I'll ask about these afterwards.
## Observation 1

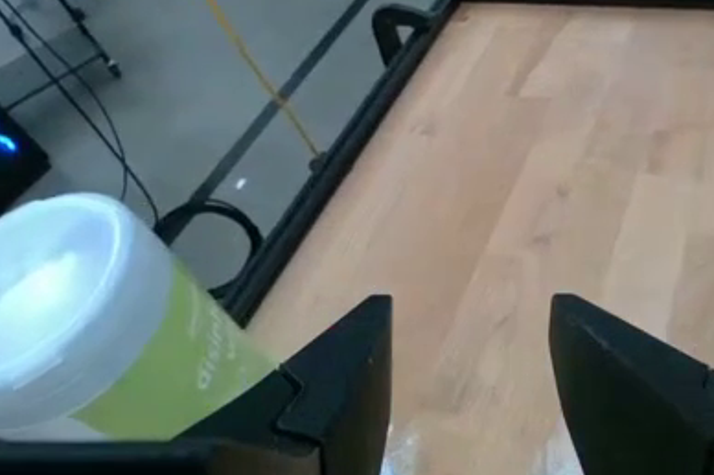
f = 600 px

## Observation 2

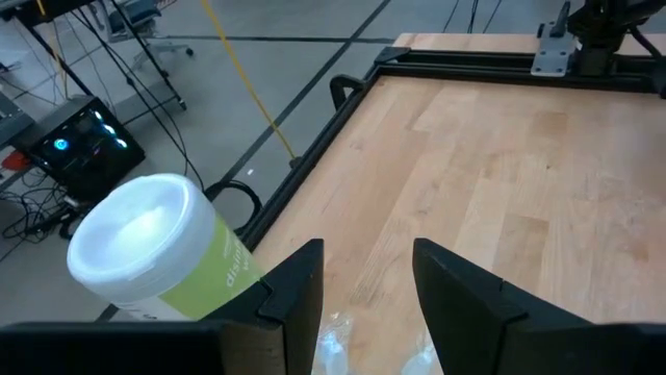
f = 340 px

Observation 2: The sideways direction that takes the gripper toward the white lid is left.
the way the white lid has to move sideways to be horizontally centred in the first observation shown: right.
